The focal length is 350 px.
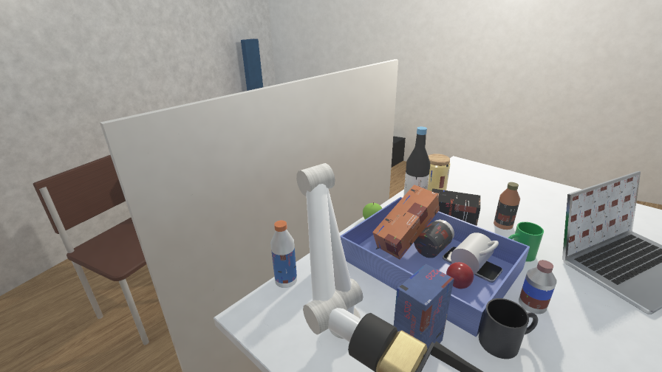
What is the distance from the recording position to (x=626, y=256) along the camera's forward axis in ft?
3.193

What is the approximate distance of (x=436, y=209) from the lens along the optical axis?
1.003m

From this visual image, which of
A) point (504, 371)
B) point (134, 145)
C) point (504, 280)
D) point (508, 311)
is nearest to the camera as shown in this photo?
point (504, 371)

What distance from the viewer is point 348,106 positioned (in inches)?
59.28

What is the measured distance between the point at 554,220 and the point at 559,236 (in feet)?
0.317

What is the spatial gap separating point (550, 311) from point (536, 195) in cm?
60.1

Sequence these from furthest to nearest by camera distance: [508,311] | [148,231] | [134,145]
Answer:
[148,231] → [134,145] → [508,311]

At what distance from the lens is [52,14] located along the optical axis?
2086 millimetres

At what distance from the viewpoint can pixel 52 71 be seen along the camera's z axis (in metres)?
2.146

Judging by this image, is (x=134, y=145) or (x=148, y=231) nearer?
(x=134, y=145)

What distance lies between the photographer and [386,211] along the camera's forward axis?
1115 mm

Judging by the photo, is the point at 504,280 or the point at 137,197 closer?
the point at 504,280

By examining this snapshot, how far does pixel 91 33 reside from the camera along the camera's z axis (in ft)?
7.540

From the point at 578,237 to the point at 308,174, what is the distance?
796mm

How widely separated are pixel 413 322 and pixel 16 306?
2472mm

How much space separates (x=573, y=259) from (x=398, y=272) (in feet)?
1.681

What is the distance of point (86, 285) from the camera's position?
1.852 m

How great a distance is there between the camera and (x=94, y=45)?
2.324 metres

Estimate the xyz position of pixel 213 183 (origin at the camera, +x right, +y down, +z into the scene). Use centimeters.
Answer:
(-37.2, -0.8, 111.7)

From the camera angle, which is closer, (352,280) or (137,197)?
(352,280)

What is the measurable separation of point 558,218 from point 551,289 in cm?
48.1

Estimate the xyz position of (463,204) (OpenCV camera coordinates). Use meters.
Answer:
(0.427, 0.058, 1.132)

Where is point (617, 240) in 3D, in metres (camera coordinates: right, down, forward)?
(0.843, 0.162, 1.034)
